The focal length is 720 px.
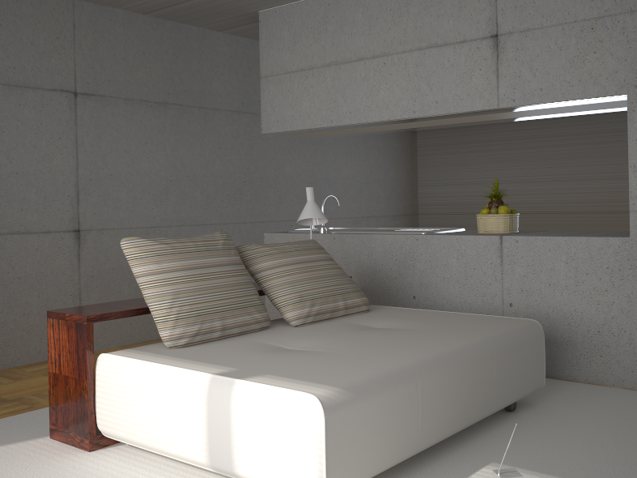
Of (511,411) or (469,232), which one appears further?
(469,232)

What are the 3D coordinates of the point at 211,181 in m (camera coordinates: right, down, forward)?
(-1.12, -0.61, 7.59)

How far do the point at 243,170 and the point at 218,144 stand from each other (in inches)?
17.5

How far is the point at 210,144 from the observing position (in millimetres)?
7570

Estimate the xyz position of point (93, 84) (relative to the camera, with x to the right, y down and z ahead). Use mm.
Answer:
(-2033, -1398, 6529)

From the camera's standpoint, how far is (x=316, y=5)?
20.8ft

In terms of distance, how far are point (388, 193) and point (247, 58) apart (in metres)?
3.04

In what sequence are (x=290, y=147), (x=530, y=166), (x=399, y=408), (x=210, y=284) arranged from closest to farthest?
(x=399, y=408)
(x=210, y=284)
(x=290, y=147)
(x=530, y=166)

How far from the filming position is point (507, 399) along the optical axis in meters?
4.08

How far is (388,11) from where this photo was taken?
5.84 meters

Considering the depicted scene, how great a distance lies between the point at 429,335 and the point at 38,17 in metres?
4.37

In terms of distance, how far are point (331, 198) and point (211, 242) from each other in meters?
4.75

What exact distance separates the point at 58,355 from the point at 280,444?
1672 millimetres

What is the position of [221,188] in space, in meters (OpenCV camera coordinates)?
(-1.03, -0.54, 7.69)

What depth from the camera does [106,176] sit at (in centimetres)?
666

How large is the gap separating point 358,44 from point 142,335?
342 cm

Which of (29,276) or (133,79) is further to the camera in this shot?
(133,79)

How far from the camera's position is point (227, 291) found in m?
4.23

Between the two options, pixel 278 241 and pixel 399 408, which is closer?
pixel 399 408

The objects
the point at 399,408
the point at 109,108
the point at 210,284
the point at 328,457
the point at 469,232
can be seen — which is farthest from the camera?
the point at 109,108

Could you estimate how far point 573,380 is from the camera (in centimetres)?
498

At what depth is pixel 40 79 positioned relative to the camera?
20.2 ft

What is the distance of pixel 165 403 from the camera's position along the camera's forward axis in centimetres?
349
